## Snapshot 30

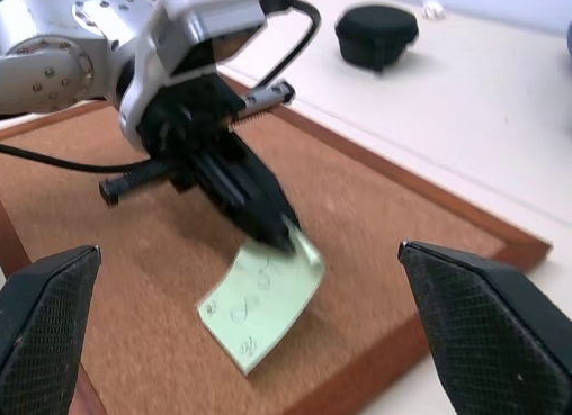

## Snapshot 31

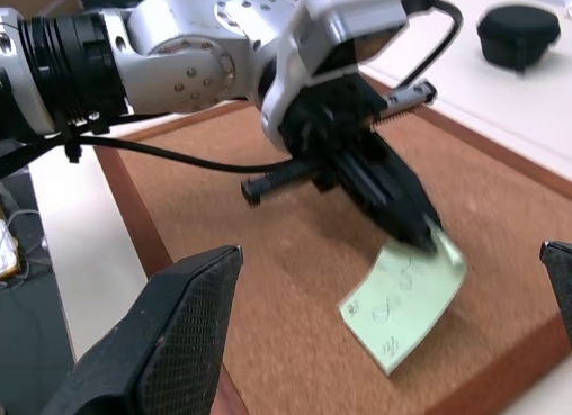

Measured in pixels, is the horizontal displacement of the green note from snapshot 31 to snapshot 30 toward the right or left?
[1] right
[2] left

2

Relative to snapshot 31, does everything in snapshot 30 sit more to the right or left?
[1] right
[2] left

2

